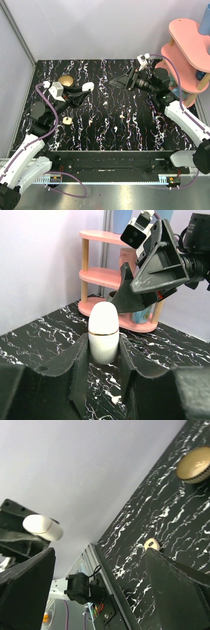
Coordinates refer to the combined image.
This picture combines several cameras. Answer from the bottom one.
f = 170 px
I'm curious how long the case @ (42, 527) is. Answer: 52 millimetres
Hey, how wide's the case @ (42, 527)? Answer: 27 millimetres
